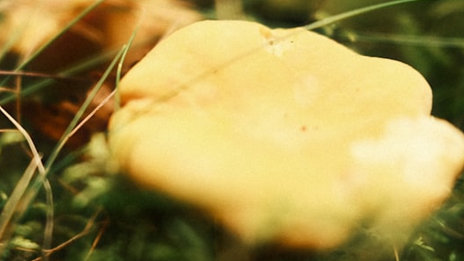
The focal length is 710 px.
Operator: Estimate the camera's range to the mushroom at (284,135).
A) 0.271 meters
B) 0.107 meters
C) 0.170 meters
Robot: B)
Operator: Guess how far the spot at pixel (230,186) is from the lens.
A) 0.091 meters
B) 0.186 meters
Robot: A)
Operator: How far is the spot at pixel (230,186) located from the mushroom at (284,135)?
Robot: 0.020 meters
Operator: distance from camera to the spot at pixel (3,256)?
A) 0.161 meters
B) 0.113 meters
C) 0.056 meters
D) 0.079 meters
Robot: B)
Operator: Looking at this photo, what's the depth of the spot at pixel (377,160)?
A) 0.150 meters
B) 0.097 meters
C) 0.063 meters
Robot: B)
Operator: Checking: how far is the spot at pixel (328,113) from my camera right now?
A) 0.049 meters
B) 0.074 meters
C) 0.167 meters
D) 0.111 meters
Robot: D)
Operator: What's the distance between the spot at pixel (377,160) and the spot at pixel (328,113)?
Robot: 0.015 meters
